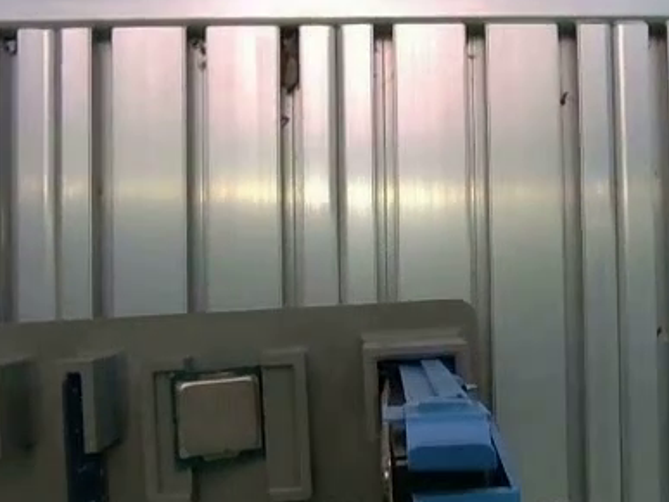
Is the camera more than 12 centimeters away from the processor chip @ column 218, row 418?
Yes.
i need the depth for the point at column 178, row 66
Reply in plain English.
Looking through the camera, the point at column 178, row 66 is about 30.0 centimeters away.
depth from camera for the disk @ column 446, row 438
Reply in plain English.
The camera depth at the disk @ column 446, row 438 is 12.6 centimeters.
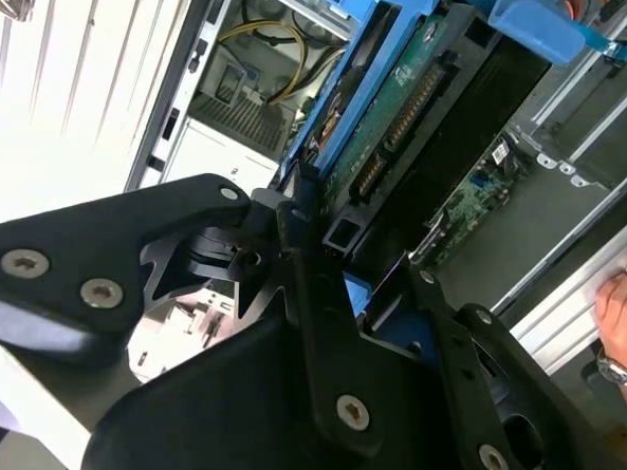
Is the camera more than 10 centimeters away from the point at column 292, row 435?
No.
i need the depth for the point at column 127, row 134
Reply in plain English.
Looking through the camera, the point at column 127, row 134 is about 49.3 centimeters away.
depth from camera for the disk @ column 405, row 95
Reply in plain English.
The camera depth at the disk @ column 405, row 95 is 11.3 centimeters.
